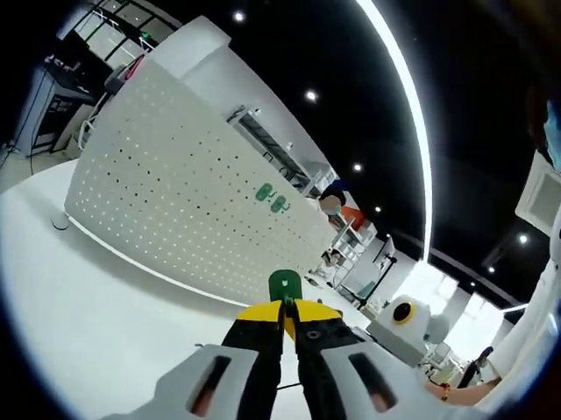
What's the distance from my viewpoint to the surface at (294,108) in meters? Roughly is fine. -> Seen from the camera, the surface at (294,108) lies at a depth of 2.9 metres.
Distance of the surface at (401,159) from the lens in meters? Roughly is fine. -> Along the camera's viewing axis, the surface at (401,159) is 2.5 metres out.
From the camera, how far is the surface at (321,185) in meters? Roughly is fine. -> The distance from the camera to the surface at (321,185) comes out to 3.1 metres.
Find the depth of the surface at (199,281). (in meters) Roughly is fine. -> The distance from the camera to the surface at (199,281) is 0.4 metres.
Estimate how far from the lens the surface at (265,245) is. (in meters) Roughly is fine. -> The z-distance from the camera to the surface at (265,245) is 0.5 metres.
